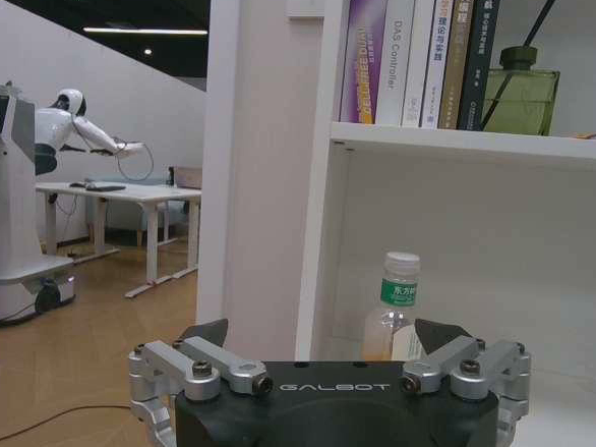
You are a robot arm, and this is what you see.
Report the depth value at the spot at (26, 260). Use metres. 2.35 m.
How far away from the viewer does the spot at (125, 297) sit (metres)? 2.85 m.
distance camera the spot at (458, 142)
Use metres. 0.41 m.
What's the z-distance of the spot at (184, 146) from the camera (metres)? 5.80 m.
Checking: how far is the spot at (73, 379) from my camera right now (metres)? 1.80 m.
